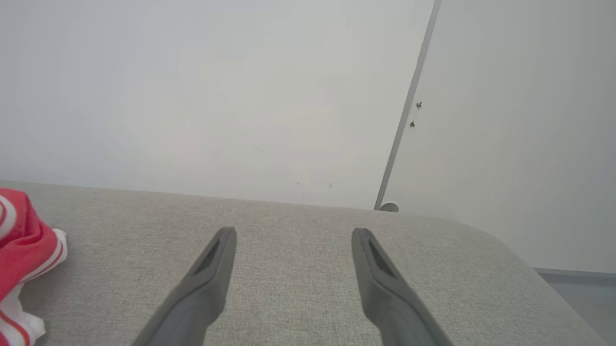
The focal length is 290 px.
**The plain pale wall @ (179, 61) is how far from the camera (centimeters)? Round it. Answer in JSON.**
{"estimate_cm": 46}

**Does the point at (131, 211) or the point at (577, 178) sit farther from the camera? Answer in JSON.**
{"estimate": "point at (577, 178)"}

**Determine the distance from the point at (501, 64) to the point at (248, 145). In centimeters, please. Round it. Answer in JSON.**
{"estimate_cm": 50}

